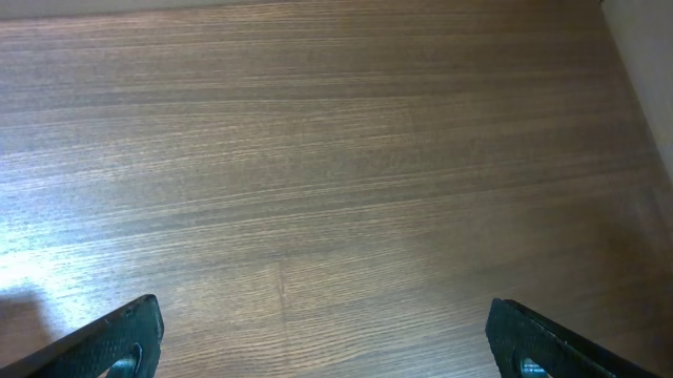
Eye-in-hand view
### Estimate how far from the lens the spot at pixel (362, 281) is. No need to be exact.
Around 33 cm.

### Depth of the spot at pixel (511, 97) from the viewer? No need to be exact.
Around 41 cm.

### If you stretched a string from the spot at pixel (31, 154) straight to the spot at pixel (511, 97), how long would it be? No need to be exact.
Around 51 cm.

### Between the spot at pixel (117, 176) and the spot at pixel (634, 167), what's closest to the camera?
The spot at pixel (117, 176).

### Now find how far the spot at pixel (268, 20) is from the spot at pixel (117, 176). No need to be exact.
Around 23 cm.

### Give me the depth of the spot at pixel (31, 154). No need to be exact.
Around 31 cm.

